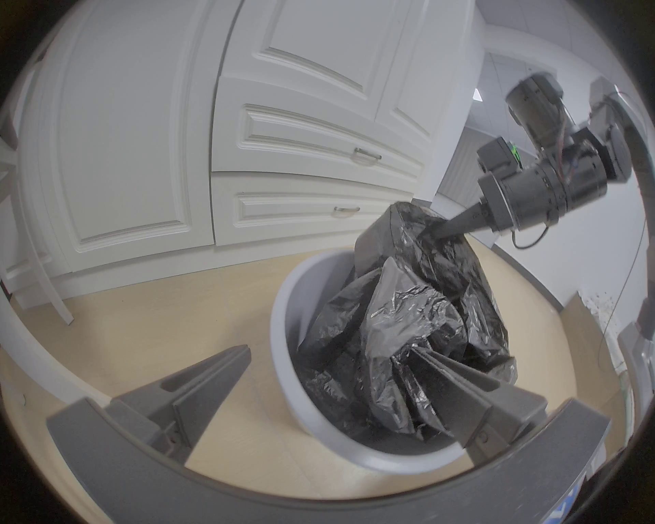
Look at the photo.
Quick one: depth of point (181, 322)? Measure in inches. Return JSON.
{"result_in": 11.8}
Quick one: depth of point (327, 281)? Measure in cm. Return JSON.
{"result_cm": 22.0}
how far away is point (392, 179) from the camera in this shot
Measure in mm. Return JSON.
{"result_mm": 583}
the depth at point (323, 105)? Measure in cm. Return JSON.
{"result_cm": 31.2}
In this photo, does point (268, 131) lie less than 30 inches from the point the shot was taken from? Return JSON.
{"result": true}
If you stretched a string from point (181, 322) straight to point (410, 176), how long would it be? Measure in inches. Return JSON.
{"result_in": 34.2}
